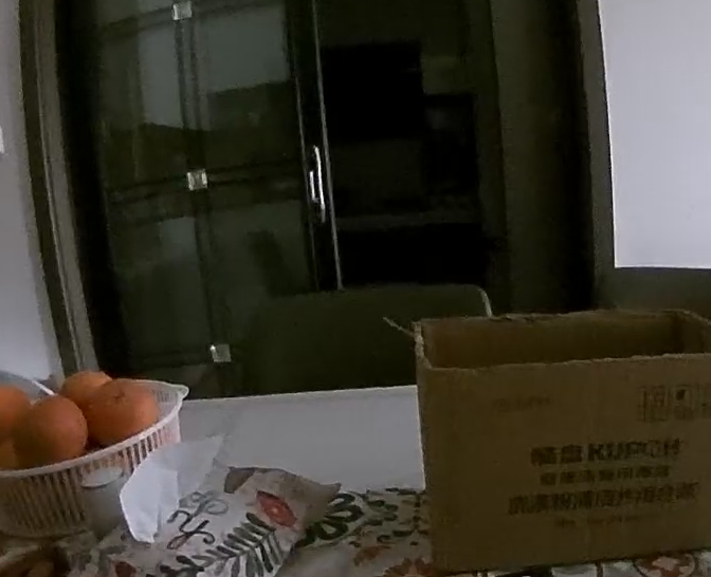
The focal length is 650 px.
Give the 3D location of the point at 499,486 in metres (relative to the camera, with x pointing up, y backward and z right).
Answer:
(-0.128, -0.402, 0.094)

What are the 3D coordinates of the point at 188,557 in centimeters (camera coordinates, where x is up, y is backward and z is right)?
(-16.1, -36.8, -10.6)

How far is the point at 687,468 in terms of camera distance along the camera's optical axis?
386 mm

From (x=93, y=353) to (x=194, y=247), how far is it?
0.446m

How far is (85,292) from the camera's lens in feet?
6.066

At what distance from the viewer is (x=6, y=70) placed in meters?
1.667

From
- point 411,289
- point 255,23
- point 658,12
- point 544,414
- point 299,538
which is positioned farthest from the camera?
point 255,23

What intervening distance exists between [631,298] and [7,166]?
1.680 m

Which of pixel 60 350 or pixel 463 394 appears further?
pixel 60 350

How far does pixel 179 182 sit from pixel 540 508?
5.210 ft

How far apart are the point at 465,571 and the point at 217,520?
176mm

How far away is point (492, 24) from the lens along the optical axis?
172.9 cm

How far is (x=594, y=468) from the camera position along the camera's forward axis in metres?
0.393

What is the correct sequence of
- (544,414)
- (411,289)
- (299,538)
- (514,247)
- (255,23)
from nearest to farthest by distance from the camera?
(544,414), (299,538), (411,289), (255,23), (514,247)

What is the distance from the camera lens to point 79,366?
1796 mm

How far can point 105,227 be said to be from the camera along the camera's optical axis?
1.833 meters

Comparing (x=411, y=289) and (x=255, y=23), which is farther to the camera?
(x=255, y=23)

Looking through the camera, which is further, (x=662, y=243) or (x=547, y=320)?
(x=662, y=243)

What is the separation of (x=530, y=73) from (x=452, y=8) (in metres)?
0.286

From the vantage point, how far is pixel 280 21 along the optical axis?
168.1 centimetres

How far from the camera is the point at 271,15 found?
5.508ft

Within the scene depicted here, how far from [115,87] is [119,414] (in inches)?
58.26

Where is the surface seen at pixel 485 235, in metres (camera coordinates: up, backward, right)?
(0.158, -1.830, 0.363)
